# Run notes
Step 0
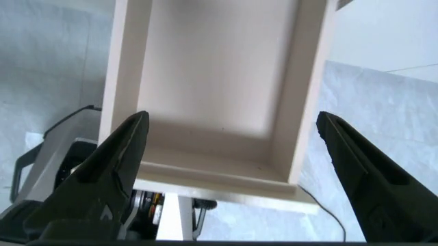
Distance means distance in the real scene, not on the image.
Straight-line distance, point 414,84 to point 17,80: 161.2 centimeters.
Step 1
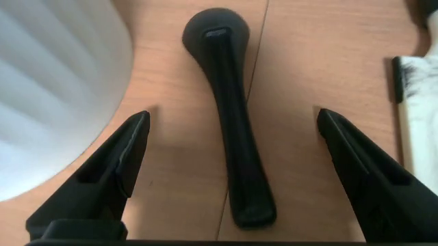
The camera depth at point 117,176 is 8.3 centimeters.
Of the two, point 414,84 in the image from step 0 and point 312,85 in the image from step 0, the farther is point 414,84 in the image from step 0.
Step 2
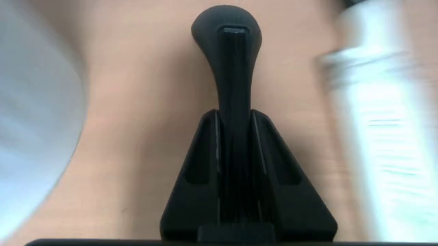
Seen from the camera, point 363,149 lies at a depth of 15.7 centimeters.
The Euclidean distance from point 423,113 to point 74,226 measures 26.6 centimeters.
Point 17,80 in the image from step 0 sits 82.1 centimeters from the camera.
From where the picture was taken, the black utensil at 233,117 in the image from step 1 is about 14.2 centimeters away.
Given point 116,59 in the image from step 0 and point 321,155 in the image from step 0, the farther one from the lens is point 321,155 in the image from step 0.
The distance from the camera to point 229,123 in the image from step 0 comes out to 53.2 centimeters.
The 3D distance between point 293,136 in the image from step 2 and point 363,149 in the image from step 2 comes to 4.8 centimeters.
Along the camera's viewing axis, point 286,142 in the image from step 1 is 14.8 centimeters out.
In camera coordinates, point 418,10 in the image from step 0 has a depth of 36.7 centimeters.
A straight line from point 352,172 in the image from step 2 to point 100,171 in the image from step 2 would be 17.4 centimeters long.
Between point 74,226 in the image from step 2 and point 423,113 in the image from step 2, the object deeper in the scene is point 423,113 in the image from step 2.
